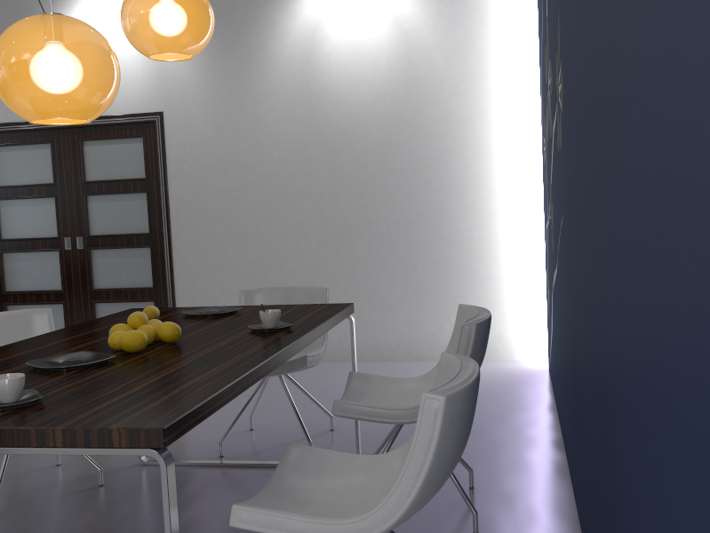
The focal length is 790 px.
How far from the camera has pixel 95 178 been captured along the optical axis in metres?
6.58

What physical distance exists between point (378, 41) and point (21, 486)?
3.95m

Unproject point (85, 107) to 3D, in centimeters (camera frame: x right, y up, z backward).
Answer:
(-77, 46, -228)

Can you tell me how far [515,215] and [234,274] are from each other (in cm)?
228

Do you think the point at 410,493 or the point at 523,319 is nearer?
the point at 410,493

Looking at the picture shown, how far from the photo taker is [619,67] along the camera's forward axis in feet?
4.81

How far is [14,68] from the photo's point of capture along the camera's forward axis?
2.18 metres

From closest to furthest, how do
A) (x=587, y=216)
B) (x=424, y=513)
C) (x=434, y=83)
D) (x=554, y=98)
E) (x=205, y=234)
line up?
(x=587, y=216), (x=424, y=513), (x=554, y=98), (x=434, y=83), (x=205, y=234)

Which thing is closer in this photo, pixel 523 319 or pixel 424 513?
pixel 424 513

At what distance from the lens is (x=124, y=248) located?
6.56 m

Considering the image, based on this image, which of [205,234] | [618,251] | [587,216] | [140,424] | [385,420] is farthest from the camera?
[205,234]

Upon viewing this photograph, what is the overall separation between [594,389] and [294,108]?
441 cm

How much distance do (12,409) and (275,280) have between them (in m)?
4.38

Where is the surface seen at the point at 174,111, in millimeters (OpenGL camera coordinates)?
(-1447, 1245, -6361)

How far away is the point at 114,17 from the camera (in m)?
6.39

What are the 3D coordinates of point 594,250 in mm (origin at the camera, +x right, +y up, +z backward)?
(628, 43, -2046)

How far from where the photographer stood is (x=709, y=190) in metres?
0.82

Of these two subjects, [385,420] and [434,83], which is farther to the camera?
[434,83]

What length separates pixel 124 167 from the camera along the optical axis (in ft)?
21.4

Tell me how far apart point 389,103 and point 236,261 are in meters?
1.75

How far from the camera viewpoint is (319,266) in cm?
623

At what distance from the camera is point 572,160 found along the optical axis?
271 centimetres

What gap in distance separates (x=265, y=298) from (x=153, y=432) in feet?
8.85
